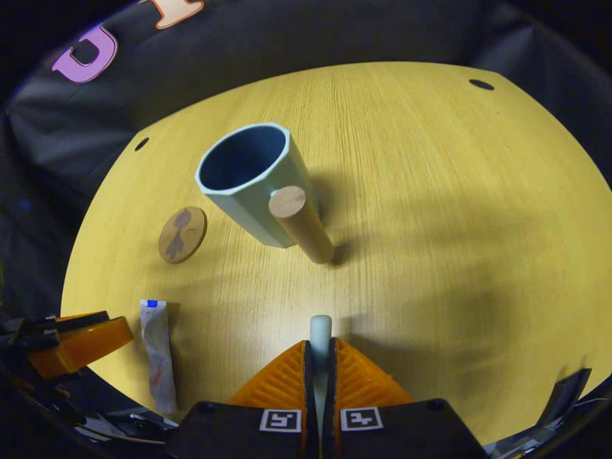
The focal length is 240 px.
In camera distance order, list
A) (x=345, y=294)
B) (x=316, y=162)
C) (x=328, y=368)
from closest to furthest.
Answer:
(x=328, y=368)
(x=345, y=294)
(x=316, y=162)

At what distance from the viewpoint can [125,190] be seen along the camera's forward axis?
403 millimetres

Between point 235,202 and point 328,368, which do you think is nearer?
point 328,368

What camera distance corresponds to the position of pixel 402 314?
16.5 centimetres

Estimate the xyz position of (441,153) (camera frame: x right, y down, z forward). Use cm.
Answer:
(15.4, -10.3, 23.0)

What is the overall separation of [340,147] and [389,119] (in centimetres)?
9.2

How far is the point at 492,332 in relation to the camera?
0.431 ft

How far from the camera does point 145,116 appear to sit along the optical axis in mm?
557

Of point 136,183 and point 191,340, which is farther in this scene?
point 136,183

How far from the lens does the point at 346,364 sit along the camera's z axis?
0.10 m

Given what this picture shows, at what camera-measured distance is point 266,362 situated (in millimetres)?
174

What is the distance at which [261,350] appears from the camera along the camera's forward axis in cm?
18.1

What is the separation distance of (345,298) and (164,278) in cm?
22.0

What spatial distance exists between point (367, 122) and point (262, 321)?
0.30 m

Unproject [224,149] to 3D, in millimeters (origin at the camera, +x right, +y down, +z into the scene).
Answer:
(-69, -78, 183)

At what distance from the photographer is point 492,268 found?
15.8cm

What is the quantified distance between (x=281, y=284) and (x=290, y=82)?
0.48m

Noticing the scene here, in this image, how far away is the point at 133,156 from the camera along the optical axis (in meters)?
0.50

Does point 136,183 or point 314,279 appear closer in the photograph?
point 314,279

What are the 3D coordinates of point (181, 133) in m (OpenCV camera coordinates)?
(-0.282, -0.250, 0.446)

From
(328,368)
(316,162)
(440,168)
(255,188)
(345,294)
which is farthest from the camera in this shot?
(316,162)

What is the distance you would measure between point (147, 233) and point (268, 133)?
26.1cm

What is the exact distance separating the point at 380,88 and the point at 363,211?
294mm
